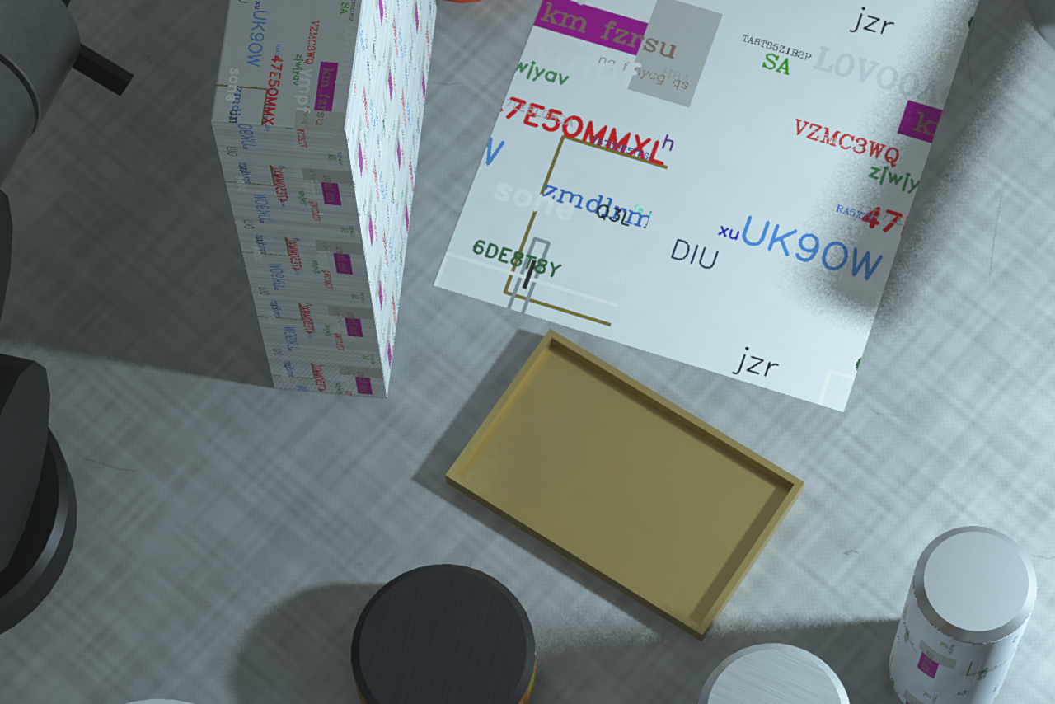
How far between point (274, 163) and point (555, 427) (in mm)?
279

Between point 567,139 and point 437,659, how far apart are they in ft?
0.950

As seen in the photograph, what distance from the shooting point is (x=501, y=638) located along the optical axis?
1.511m

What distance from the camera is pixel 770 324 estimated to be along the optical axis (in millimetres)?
1606

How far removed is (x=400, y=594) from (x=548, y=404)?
130 mm

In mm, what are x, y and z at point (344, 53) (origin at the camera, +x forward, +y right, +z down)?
(1336, -74, -121)

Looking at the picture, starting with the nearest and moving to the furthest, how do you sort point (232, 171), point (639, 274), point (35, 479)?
point (232, 171) → point (35, 479) → point (639, 274)

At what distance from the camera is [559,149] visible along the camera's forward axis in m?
1.644

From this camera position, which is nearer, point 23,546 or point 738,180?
point 23,546

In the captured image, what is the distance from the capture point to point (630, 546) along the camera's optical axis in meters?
1.561

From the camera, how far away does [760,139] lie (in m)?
1.644

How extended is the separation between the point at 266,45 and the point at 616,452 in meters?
0.331

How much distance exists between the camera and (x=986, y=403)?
62.54 inches

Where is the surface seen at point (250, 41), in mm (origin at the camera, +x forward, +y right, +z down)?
(1339, -112, -126)

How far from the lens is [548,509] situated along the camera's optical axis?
156.8cm

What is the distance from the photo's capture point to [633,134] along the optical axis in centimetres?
164.6
